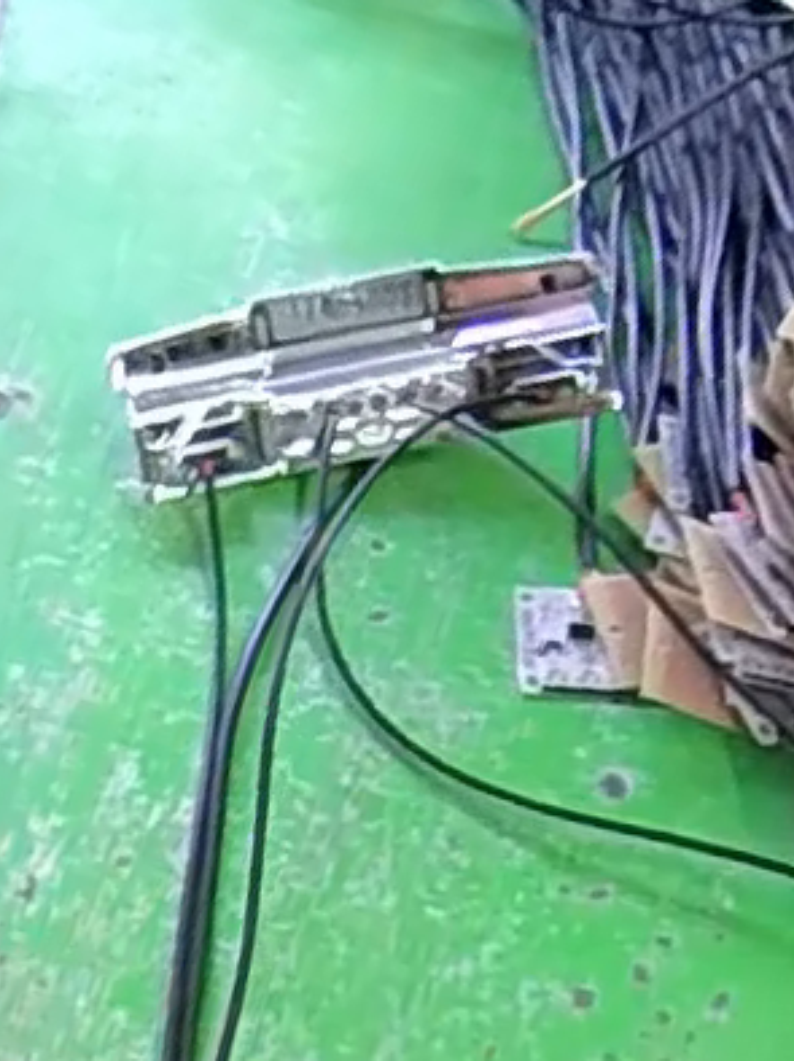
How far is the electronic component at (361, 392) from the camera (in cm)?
33.0
